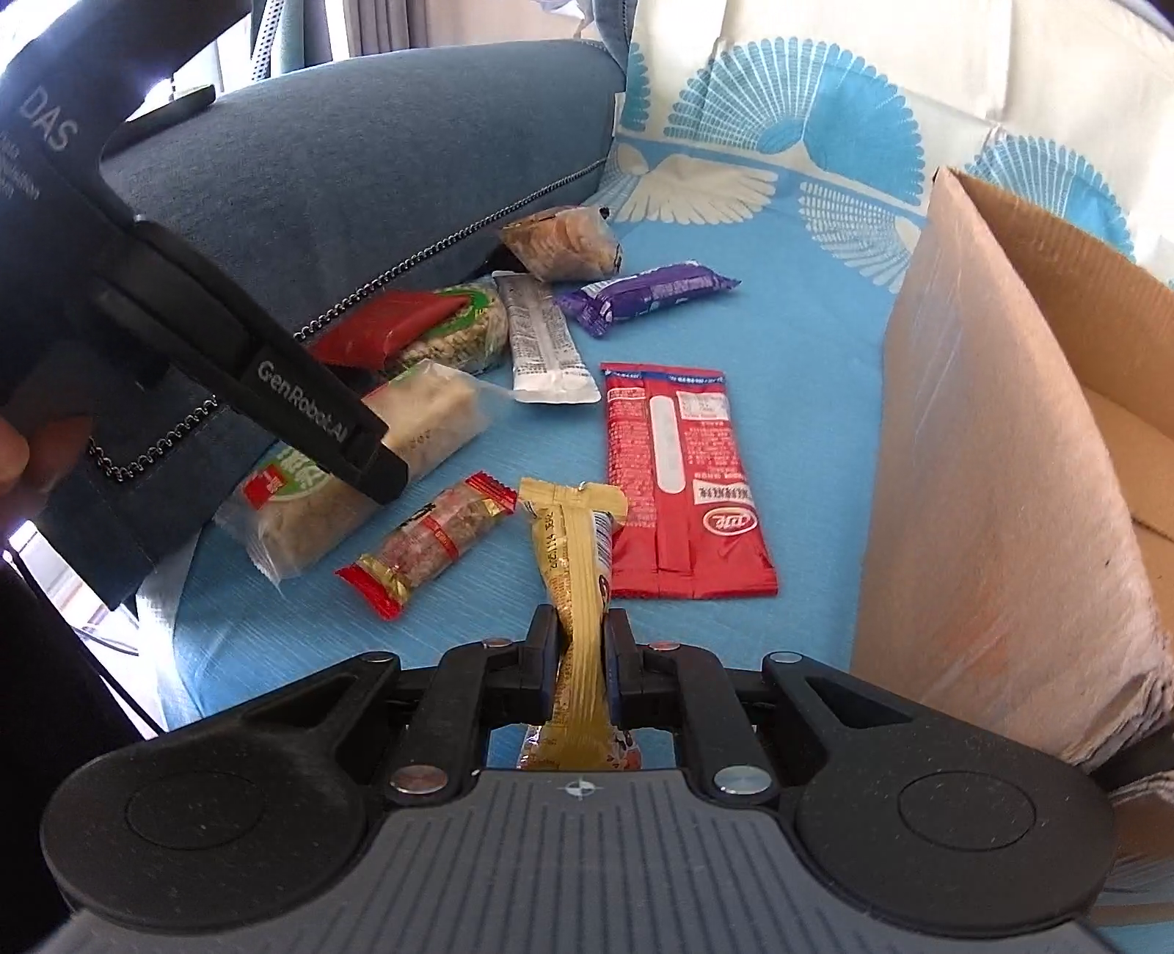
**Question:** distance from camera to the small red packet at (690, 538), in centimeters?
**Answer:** 20.4 cm

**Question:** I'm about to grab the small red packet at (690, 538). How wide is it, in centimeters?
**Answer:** 5.6 cm

